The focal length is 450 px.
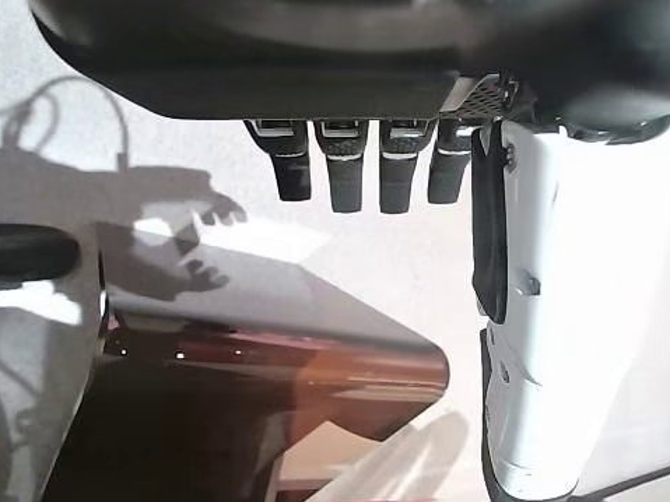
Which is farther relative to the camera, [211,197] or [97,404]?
[211,197]

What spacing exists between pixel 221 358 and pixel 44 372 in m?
0.39

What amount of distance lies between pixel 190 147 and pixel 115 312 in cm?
40.6

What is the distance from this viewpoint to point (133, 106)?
58.2 cm

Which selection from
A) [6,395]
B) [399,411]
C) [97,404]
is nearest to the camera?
[97,404]

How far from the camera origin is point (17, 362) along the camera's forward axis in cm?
54.4

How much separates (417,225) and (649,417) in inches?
51.29

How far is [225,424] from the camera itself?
322 millimetres

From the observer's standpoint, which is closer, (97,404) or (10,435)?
(97,404)

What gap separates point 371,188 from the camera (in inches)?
31.03

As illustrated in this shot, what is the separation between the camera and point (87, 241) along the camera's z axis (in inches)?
22.37

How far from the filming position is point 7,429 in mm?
546

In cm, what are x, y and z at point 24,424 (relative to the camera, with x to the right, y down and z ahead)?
(-35.2, 19.7, 55.5)

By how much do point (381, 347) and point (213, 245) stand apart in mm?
362

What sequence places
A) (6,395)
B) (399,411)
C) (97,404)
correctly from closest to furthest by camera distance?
(97,404)
(399,411)
(6,395)

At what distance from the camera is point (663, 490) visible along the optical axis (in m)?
1.38

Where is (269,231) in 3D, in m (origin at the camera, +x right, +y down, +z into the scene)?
(-0.098, -0.030, 0.698)

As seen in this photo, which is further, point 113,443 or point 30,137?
point 30,137

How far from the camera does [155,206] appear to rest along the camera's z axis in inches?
23.94

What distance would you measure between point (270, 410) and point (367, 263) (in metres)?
0.49

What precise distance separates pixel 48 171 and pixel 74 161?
29 millimetres

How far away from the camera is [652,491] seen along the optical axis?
4.483 ft

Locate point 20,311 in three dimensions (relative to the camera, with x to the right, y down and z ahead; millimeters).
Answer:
(-348, 67, 540)
